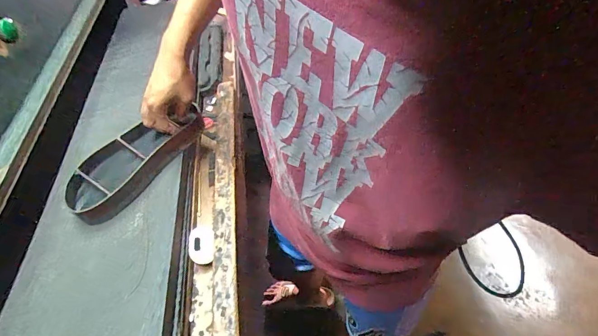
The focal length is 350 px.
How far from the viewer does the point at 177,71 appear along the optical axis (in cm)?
56.3

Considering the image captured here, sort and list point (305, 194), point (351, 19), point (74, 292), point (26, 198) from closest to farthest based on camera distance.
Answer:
point (351, 19), point (305, 194), point (74, 292), point (26, 198)

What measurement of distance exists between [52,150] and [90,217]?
188mm

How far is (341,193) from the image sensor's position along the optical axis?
385 mm

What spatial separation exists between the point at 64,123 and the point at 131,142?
16.2 centimetres

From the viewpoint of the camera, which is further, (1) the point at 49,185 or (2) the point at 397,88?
(1) the point at 49,185

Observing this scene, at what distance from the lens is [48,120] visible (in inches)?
24.25

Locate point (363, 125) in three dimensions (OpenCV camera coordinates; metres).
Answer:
(0.051, -0.034, 0.281)

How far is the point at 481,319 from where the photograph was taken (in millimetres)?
1387

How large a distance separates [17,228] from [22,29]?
0.35m

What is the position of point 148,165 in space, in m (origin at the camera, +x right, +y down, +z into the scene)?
(-0.250, -0.005, 0.584)

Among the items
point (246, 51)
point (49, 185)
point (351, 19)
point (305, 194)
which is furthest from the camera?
point (49, 185)

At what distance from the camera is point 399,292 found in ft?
1.83

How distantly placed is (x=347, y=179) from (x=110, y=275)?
377mm

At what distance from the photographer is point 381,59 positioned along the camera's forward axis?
23.0 centimetres

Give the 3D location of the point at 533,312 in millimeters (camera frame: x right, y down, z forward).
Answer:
(894, 550, 1339)

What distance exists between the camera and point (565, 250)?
1.41m

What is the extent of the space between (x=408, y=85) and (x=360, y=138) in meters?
0.08

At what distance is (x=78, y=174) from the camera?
1.946ft

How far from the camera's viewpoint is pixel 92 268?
0.51m

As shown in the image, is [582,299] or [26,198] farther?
[582,299]

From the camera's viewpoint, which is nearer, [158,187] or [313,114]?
[313,114]
